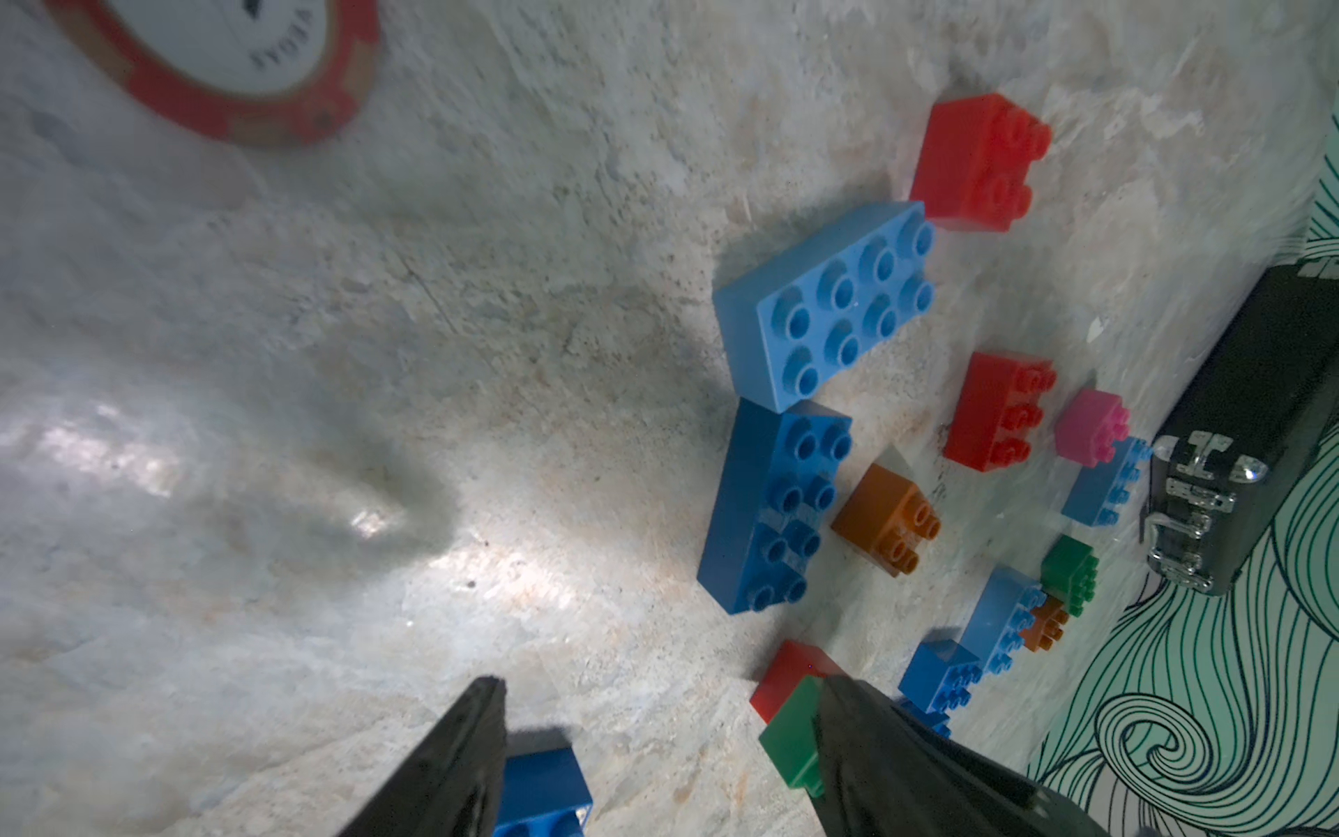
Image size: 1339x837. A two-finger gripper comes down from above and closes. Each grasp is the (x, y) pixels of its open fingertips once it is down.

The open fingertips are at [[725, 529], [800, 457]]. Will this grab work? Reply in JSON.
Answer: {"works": false, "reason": "too_narrow"}

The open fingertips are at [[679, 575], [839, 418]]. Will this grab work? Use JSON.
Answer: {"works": true}

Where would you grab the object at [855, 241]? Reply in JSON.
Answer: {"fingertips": [[709, 428], [841, 397]]}

